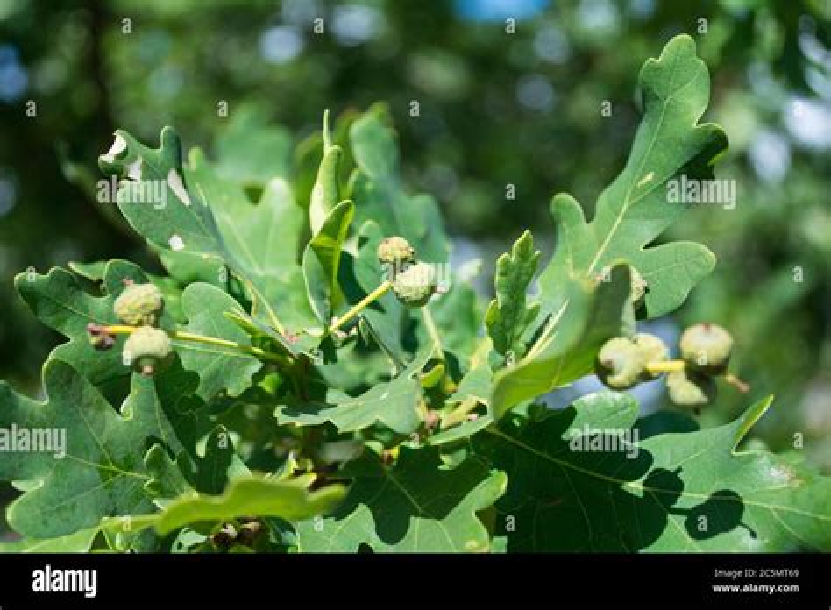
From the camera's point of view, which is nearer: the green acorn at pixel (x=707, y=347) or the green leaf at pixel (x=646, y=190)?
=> The green acorn.
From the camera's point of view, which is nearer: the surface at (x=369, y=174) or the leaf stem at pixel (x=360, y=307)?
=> The leaf stem at pixel (x=360, y=307).
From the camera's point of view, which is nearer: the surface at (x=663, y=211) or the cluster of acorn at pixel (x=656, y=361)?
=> The cluster of acorn at pixel (x=656, y=361).
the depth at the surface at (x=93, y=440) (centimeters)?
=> About 45 cm.
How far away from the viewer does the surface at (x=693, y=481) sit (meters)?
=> About 0.45 m.
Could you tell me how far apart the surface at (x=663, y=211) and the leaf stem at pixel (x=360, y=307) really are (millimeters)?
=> About 94 mm.
